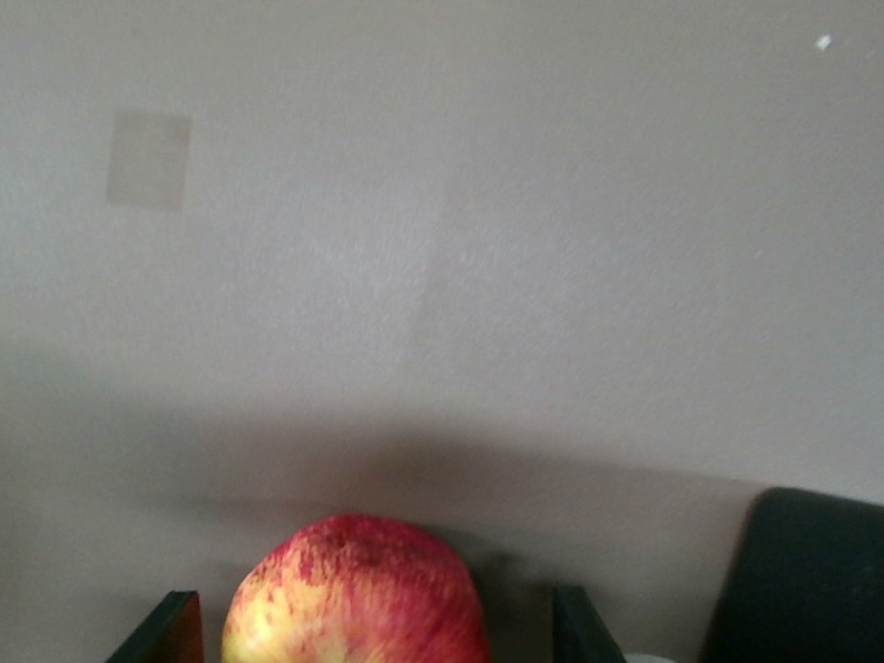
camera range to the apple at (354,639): 13 cm
